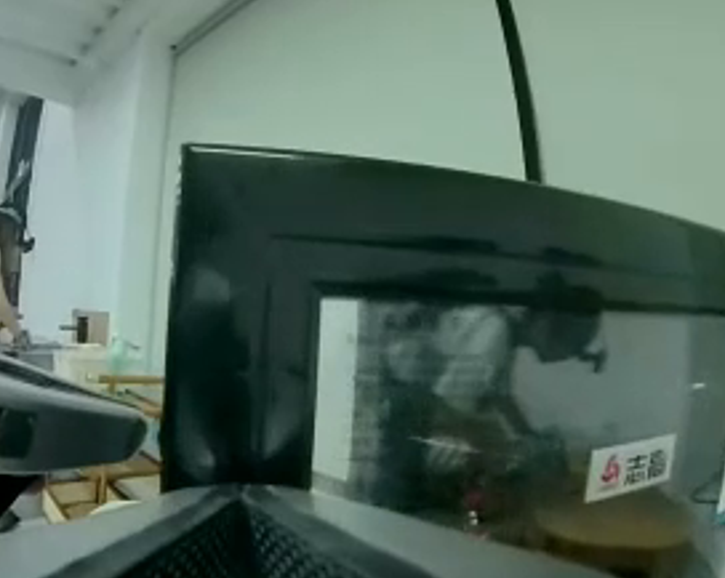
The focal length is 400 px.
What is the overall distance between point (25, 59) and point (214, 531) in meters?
3.278

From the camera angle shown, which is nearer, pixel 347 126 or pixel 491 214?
pixel 491 214

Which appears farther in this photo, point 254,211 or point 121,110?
point 121,110

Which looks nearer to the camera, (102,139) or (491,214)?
(491,214)

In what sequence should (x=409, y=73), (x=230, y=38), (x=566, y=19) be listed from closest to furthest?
1. (x=566, y=19)
2. (x=409, y=73)
3. (x=230, y=38)

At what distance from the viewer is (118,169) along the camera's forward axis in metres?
1.806

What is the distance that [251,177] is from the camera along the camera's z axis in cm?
11.8

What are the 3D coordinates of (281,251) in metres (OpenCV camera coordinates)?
(-0.024, -0.011, 0.118)

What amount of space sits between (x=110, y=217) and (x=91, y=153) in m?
0.612

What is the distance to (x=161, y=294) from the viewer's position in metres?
1.842

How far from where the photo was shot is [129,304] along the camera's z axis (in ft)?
5.765

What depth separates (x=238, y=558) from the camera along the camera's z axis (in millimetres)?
95

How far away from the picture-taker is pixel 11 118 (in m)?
4.393

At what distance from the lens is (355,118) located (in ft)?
4.237

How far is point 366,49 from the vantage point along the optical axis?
4.203ft

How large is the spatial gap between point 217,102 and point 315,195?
1.879m

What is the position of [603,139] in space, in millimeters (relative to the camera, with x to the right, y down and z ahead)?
(604, -351, 938)

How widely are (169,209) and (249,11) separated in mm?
1058

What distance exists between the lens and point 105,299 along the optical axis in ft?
5.861

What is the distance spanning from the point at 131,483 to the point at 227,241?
5.029ft

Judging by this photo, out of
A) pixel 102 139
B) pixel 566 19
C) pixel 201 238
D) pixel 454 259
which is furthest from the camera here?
pixel 102 139

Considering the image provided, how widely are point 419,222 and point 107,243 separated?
2.149m

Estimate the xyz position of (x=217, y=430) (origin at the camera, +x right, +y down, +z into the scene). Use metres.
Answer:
(-0.041, 0.042, 0.109)
